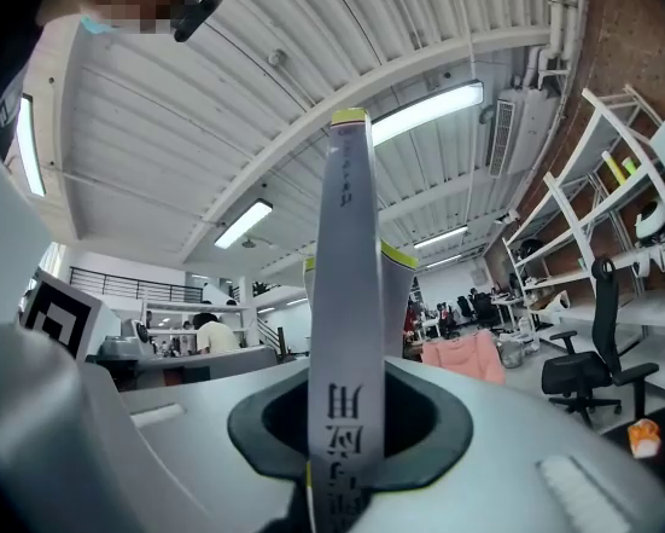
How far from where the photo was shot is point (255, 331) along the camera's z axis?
385.4cm

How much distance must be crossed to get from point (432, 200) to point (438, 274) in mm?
4234

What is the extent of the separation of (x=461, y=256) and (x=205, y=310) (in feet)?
23.544

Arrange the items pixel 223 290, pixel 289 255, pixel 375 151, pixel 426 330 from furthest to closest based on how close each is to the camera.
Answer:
1. pixel 223 290
2. pixel 426 330
3. pixel 289 255
4. pixel 375 151

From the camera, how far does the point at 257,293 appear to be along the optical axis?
21.492ft

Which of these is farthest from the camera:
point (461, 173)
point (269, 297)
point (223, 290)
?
point (223, 290)

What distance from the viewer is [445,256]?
5.316 metres

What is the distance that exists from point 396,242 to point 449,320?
3129 mm

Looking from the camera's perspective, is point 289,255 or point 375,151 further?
point 289,255

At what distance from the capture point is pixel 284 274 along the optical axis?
529.8 cm

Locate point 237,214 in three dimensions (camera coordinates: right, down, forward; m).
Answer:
(-1.397, -0.749, 2.497)

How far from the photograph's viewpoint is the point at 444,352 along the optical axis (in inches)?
54.75

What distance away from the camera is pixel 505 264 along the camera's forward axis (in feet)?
10.314

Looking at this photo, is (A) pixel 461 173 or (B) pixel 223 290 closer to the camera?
(A) pixel 461 173

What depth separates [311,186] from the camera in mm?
2281

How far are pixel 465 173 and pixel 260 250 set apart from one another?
398.4 cm

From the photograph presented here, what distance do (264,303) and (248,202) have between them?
4.733 metres

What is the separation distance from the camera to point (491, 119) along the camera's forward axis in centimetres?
127.0

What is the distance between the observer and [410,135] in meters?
1.640

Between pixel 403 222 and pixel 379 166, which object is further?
pixel 403 222

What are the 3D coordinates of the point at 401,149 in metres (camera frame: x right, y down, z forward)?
(0.774, -1.376, 1.821)

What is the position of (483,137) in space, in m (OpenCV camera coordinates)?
(1.833, -1.640, 1.538)

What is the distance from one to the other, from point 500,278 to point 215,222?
23.167 feet
